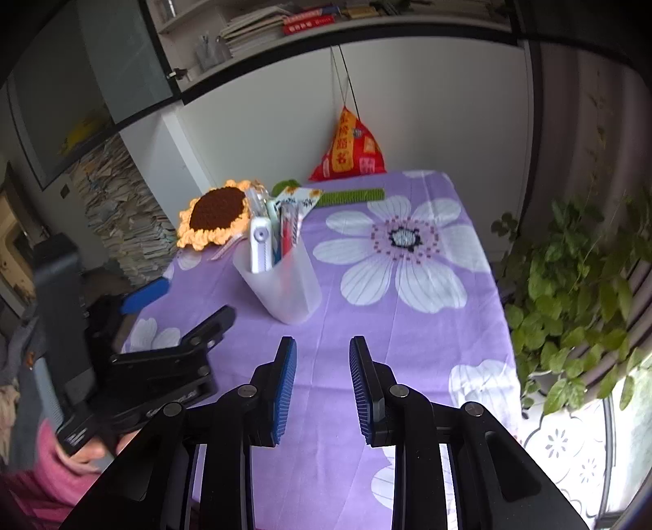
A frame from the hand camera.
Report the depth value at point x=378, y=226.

about 377 mm

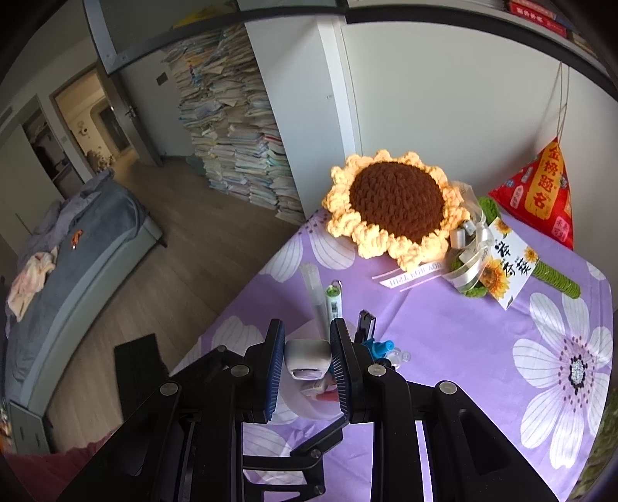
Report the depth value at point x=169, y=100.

about 1531 mm

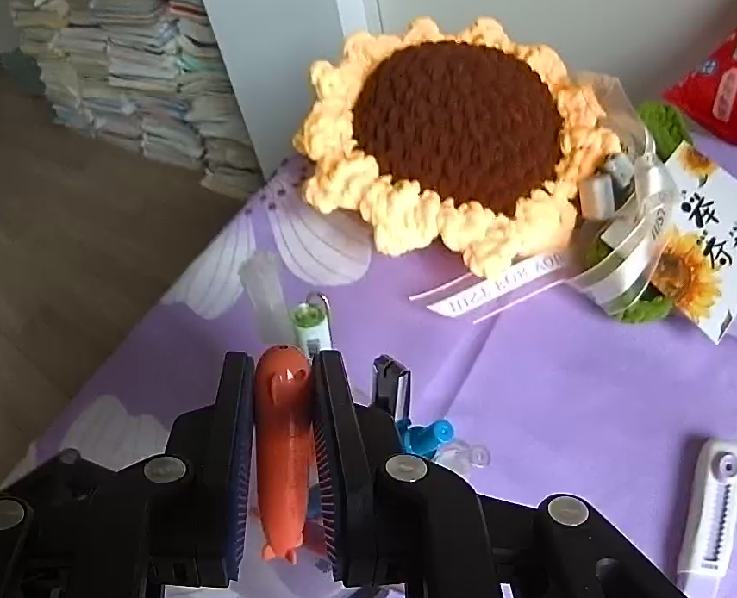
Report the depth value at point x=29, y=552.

about 60 mm

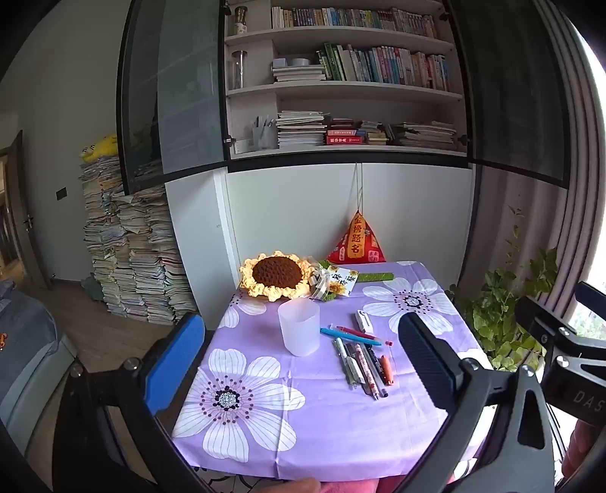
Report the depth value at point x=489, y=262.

about 795 mm

